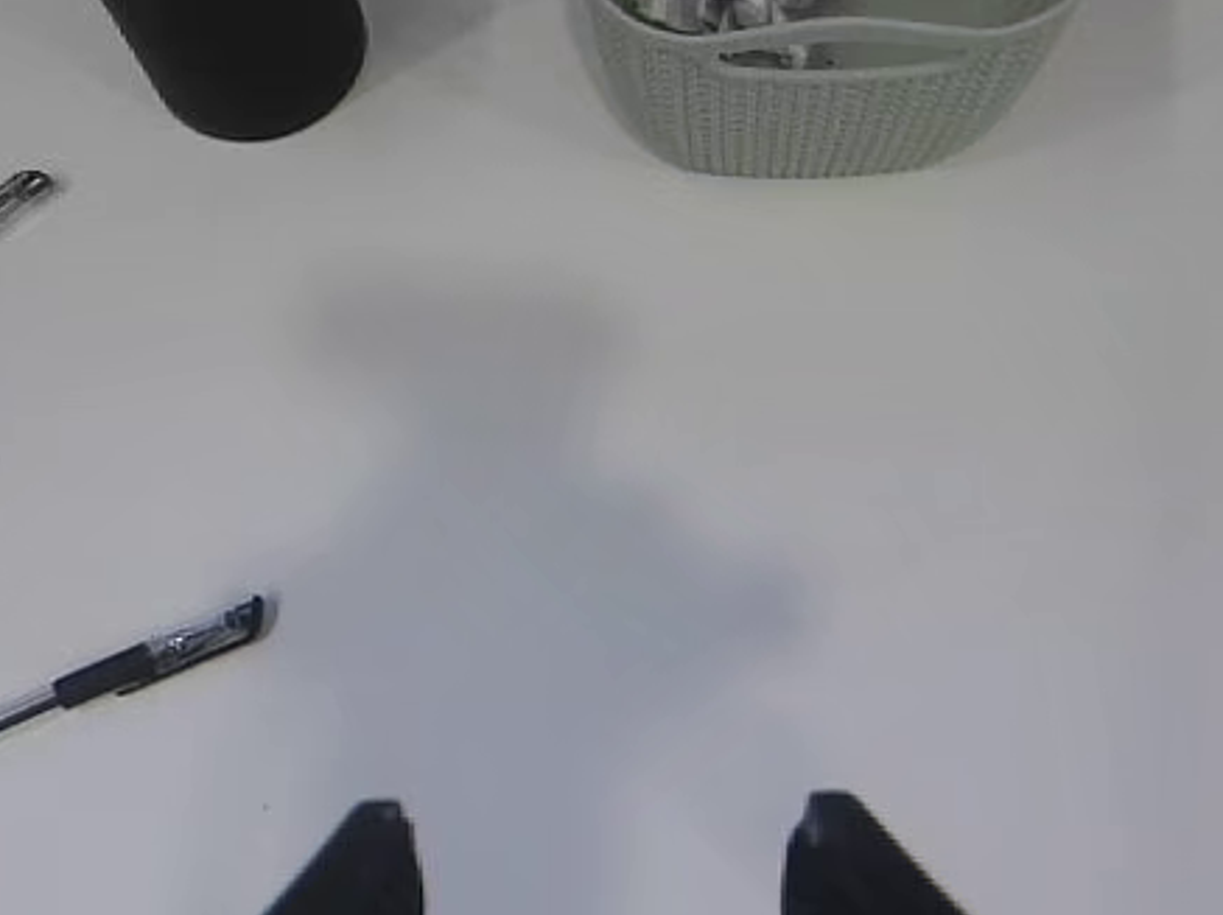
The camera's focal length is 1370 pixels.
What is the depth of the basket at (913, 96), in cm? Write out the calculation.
True span ~ 13.0 cm
Opposite edges: (600, 54), (1045, 54)
Span in pixels = 1045 - 600 = 445 px
Distance = focal length * true span / span in pixels = 1370 * 13.0 / 445 = 40.0 cm
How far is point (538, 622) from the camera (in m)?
0.43
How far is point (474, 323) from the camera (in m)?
0.46
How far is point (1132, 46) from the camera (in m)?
0.48
